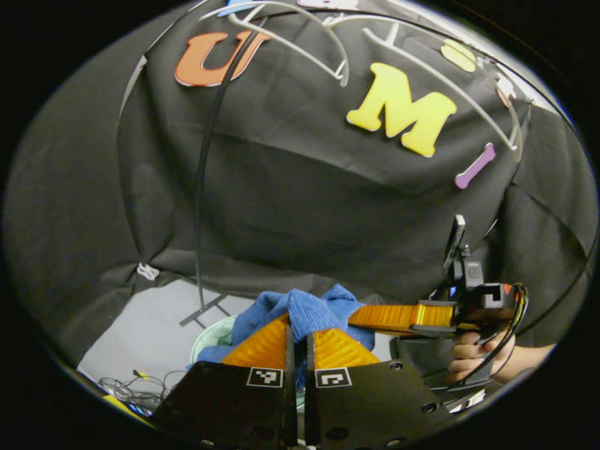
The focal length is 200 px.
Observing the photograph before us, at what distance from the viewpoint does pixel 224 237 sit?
0.82 meters

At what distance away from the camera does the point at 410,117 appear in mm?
447

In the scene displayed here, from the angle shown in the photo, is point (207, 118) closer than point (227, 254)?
Yes

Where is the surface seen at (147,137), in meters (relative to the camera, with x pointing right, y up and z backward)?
(-0.539, 0.355, -0.481)

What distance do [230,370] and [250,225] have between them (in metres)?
0.71

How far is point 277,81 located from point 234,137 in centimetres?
23.0

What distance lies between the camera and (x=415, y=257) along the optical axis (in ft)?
2.59

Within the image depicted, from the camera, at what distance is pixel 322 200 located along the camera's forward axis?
664 mm

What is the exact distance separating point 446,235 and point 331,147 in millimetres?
625

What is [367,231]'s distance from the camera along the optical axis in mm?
759

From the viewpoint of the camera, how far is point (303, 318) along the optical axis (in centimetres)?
11.6

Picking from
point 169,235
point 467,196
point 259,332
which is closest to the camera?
point 259,332

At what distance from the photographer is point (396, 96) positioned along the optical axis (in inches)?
16.24

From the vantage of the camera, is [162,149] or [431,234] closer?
[162,149]

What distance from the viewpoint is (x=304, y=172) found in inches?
23.25

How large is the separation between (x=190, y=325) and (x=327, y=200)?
89.4cm

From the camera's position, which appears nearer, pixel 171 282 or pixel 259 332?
pixel 259 332

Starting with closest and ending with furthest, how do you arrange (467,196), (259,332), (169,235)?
(259,332) < (467,196) < (169,235)

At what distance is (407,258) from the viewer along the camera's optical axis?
2.654ft

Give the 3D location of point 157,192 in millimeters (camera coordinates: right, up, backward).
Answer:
(-565, 151, -638)

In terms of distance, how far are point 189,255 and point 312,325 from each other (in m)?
0.98

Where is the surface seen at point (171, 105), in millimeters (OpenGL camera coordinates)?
(-410, 437, -424)

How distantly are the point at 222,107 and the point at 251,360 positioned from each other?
24.70 inches
